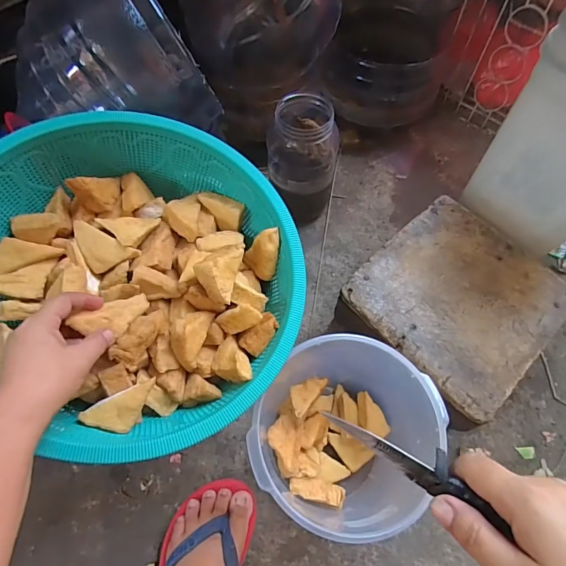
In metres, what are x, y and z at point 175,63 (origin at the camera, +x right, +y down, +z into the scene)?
(-0.127, -0.258, 0.472)

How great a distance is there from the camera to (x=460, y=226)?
59.9cm

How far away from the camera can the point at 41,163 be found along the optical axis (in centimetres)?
45.3

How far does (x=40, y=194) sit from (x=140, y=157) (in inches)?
4.86

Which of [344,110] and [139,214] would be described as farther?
[344,110]

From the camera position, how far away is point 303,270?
0.46 metres

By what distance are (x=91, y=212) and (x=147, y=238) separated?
0.241 ft

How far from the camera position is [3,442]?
0.928 ft

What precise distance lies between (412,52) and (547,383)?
71.8 centimetres

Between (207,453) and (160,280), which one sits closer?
(160,280)

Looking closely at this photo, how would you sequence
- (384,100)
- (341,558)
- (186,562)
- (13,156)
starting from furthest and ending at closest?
(384,100) > (341,558) > (186,562) > (13,156)

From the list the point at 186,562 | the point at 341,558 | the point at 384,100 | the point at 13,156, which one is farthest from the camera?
the point at 384,100

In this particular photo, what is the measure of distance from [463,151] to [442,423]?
614 mm

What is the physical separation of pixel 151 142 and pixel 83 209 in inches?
4.62

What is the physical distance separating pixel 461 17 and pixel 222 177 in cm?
58.5

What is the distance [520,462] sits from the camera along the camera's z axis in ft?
1.91

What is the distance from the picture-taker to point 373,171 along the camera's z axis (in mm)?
816

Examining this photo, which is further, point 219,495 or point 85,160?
point 219,495

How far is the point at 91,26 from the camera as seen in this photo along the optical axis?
449 mm

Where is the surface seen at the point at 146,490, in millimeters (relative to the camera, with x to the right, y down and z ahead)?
(-188, 286, 555)

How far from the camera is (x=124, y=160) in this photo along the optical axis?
50.1 centimetres

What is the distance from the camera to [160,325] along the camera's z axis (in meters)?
0.42

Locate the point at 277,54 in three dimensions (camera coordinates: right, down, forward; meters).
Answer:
(-0.009, -0.384, 0.676)
